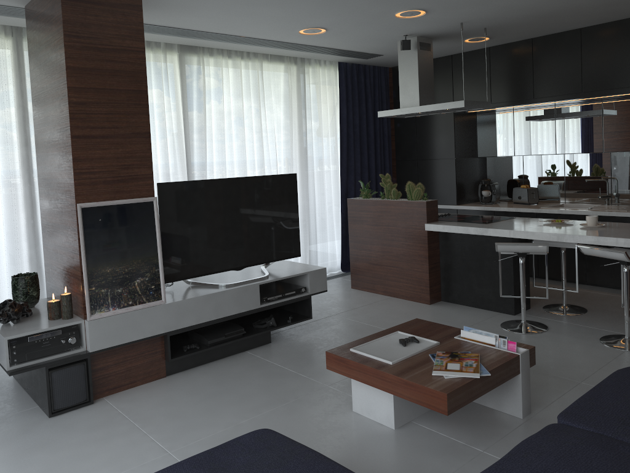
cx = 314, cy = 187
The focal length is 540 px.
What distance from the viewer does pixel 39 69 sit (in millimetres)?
3594

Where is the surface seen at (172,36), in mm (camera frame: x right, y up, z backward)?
(-1273, 1351, -4856)

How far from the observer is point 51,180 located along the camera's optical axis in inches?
141

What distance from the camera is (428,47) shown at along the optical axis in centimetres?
545

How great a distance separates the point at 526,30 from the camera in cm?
531

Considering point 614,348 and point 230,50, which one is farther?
point 230,50

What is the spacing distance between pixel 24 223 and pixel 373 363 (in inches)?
126

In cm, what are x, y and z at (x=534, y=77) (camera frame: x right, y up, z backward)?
(230, 116, -569)

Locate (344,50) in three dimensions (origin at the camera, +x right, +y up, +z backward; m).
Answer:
(0.31, 1.48, -5.86)

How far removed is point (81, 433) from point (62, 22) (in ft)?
7.57

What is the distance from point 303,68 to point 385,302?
110 inches

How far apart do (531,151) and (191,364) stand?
451cm

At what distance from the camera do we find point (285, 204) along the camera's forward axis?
4.46 m

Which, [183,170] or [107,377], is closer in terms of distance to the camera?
[107,377]

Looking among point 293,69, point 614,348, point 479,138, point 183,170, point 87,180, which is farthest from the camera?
point 479,138

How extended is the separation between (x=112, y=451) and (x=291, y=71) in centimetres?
444

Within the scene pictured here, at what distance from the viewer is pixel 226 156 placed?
5.66 m

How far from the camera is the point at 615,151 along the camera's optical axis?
18.4 ft

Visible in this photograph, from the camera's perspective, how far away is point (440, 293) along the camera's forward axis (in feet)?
16.9

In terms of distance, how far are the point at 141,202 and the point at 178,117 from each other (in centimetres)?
197

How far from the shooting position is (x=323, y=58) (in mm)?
6265

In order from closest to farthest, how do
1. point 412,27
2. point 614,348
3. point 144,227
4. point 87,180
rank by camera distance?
point 87,180, point 144,227, point 614,348, point 412,27

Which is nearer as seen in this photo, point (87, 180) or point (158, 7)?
point (87, 180)
